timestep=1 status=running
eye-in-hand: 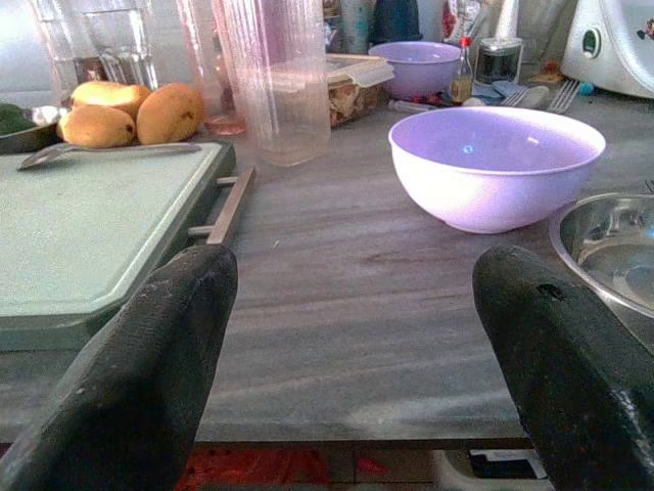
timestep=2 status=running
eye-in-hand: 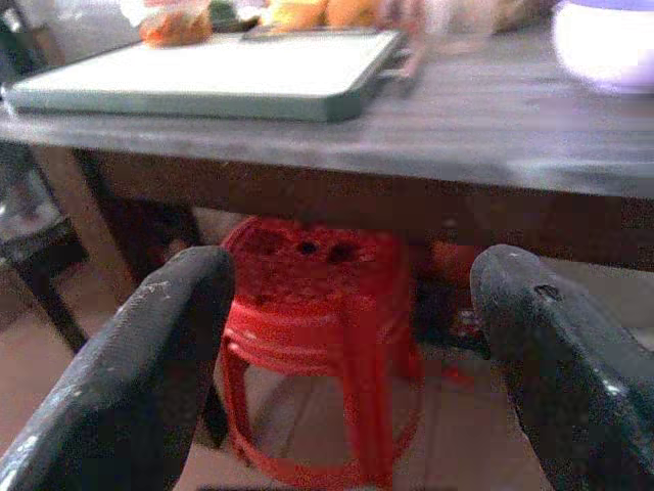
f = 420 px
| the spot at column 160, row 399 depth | 6 cm |
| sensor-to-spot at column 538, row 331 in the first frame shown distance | 7 cm |
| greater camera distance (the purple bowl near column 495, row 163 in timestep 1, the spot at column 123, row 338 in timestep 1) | The purple bowl near column 495, row 163 in timestep 1 |
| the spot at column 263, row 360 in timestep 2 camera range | 54 cm |
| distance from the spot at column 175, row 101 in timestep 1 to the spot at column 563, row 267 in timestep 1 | 44 cm |
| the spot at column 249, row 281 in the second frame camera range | 55 cm |
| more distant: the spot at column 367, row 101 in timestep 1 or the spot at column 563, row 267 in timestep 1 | The spot at column 367, row 101 in timestep 1 |
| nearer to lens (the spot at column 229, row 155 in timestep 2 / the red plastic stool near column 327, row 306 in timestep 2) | The spot at column 229, row 155 in timestep 2 |
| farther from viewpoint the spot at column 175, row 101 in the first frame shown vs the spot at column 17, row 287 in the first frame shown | The spot at column 175, row 101 in the first frame shown |
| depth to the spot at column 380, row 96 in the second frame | 37 cm |
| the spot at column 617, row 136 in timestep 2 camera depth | 27 cm |
